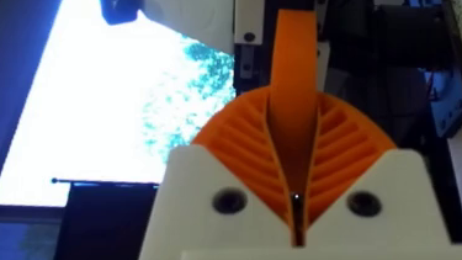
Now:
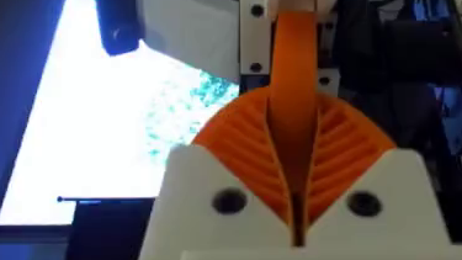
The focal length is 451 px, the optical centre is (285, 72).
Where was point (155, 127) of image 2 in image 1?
[152, 117]
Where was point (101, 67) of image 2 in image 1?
[100, 53]
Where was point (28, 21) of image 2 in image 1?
[29, 5]
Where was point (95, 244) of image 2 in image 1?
[88, 227]
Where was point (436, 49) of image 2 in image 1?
[427, 34]
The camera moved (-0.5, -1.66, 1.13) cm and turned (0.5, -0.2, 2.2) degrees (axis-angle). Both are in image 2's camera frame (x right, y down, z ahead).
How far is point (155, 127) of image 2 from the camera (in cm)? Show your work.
Same point in image 1: (152, 117)
Lens distortion: small
Corrected for the turn = (152, 117) rotated by (-0.5, 0.2, -2.2) degrees = (155, 126)
Shift in y = 126 − 127 = -1 px, too small to triangulate
Depth by eye ≈ 238.8 cm
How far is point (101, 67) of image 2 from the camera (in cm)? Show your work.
Same point in image 1: (100, 53)
Lens distortion: small
Corrected for the turn = (100, 53) rotated by (-0.5, 0.2, -2.2) degrees = (101, 64)
Shift in y = 64 − 67 = -3 px, too small to triangulate
Depth by eye ≈ 252.9 cm
